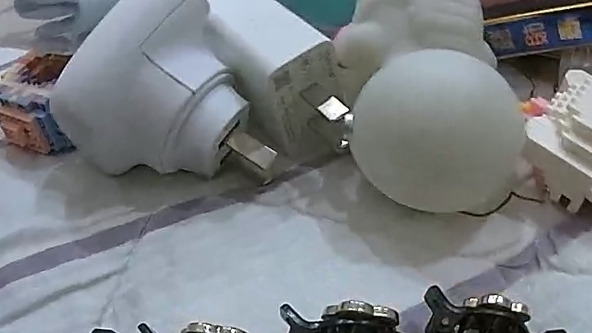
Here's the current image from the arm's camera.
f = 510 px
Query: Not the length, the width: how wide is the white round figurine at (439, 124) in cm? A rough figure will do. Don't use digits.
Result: four centimetres
